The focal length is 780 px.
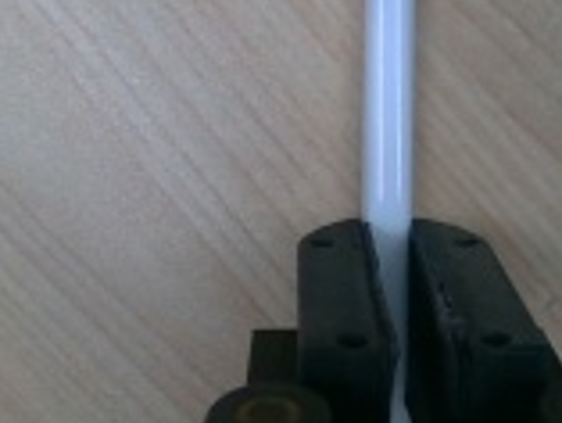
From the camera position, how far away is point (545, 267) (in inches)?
4.15

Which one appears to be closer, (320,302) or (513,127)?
(320,302)

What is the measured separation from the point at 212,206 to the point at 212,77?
0.02 meters

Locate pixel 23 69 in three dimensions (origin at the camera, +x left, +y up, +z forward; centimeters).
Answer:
(3.6, 2.0, 11.0)

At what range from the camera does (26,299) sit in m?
0.12

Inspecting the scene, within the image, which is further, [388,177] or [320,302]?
[388,177]

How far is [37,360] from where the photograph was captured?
0.12 m

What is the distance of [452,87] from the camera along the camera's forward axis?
10.3 centimetres

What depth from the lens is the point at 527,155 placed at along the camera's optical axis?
10.4 cm

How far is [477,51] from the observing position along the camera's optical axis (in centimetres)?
10.2

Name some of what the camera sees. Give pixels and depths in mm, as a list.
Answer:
- white chopstick [388,16]: 101 mm

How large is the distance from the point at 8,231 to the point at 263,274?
3.7cm

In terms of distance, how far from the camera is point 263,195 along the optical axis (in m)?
0.11

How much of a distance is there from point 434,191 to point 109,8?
0.05 metres

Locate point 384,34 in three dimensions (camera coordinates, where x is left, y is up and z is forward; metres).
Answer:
(-0.014, 0.023, 0.102)

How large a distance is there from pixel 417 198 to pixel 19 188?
0.06m

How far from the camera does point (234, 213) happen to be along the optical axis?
0.360ft

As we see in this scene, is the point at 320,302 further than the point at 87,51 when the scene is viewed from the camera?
No
